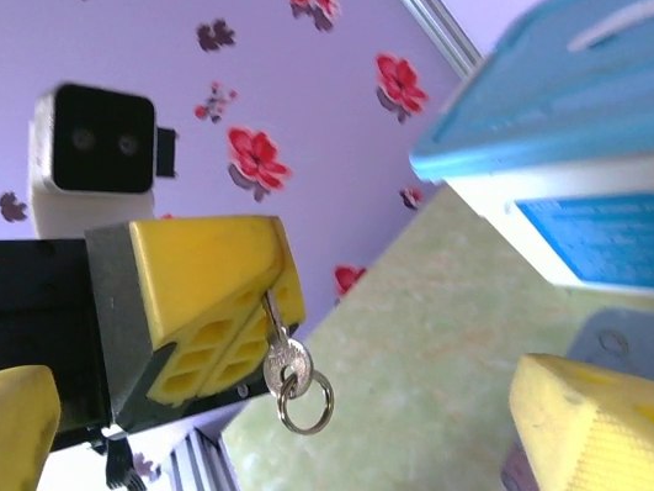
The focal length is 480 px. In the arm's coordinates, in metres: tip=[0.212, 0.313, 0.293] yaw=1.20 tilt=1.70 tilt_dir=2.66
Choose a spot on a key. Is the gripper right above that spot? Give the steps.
Key: at (287, 365)
Where the gripper would land: below the picture
Gap right in the picture ≈ -0.007 m
Gap up in the picture ≈ 0.023 m
Picture right, in the arm's axes = (cos(yaw), sin(yaw)) = (cos(1.20), sin(1.20)) = (0.362, 0.932)
Picture up, in the arm's axes = (-sin(yaw), cos(yaw)) = (-0.932, 0.362)
Move = gap right × picture right + gap up × picture up = -0.007 × (0.362, 0.932) + 0.023 × (-0.932, 0.362) = (-0.024, 0.002) m
New position = tip + move = (0.212, 0.313) + (-0.024, 0.002) = (0.188, 0.315) m
Distance to move = √((-0.024)² + 0.002²) = 0.024 m
Lined up (within 0.02 m)? 0.024 ≥ 0.02, so no
